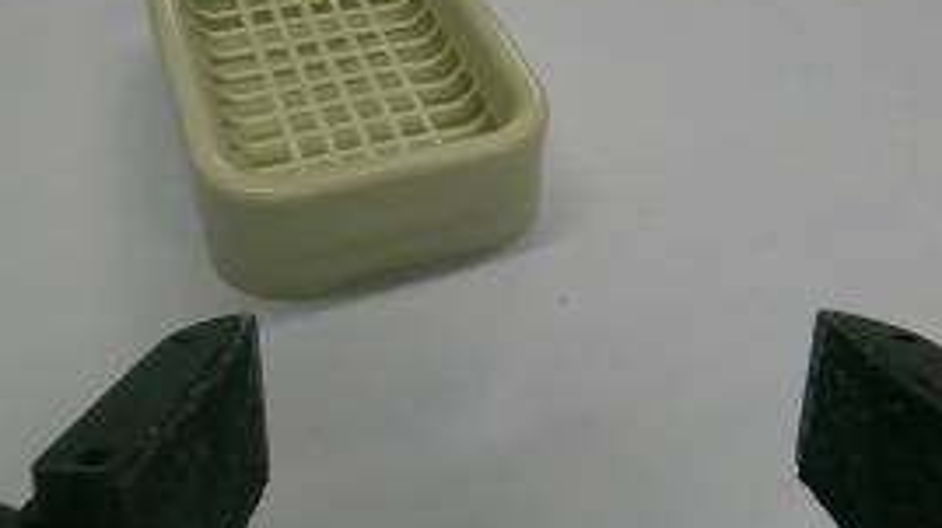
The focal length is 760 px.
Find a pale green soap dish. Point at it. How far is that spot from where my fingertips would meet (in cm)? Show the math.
Where the fingertips would meet: at (520, 365), depth ≈ 11.4 cm
Pale green soap dish: at (358, 96), depth ≈ 20.1 cm
Forward = object depth − fingertip depth = 20.1 − 11.4 = 8.7 cm
Right of the fingertips ≈ -3.5 cm
Down from the fingertips ≈ -6.5 cm
Distance = √(forward² + right² + down²) = √(8.7² + (-3.5)² + (-6.5)²) = 11.4 cm
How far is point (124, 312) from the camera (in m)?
0.176
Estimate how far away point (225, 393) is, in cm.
8.6
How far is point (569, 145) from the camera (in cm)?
21.9
